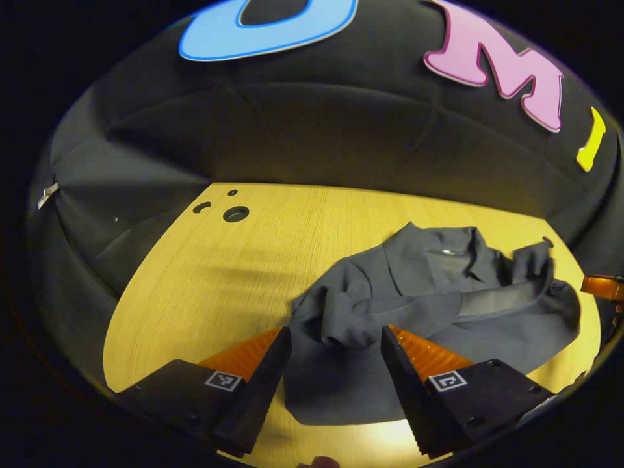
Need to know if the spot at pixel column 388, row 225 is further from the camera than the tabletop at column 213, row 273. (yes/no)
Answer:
Yes
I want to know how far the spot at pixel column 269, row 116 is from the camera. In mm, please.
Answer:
288 millimeters, roughly.
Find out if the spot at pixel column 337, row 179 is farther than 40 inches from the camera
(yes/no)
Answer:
No
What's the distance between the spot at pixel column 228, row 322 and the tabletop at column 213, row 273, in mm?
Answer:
Straight line: 91 millimeters.
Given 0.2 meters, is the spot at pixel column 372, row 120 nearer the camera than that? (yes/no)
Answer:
No
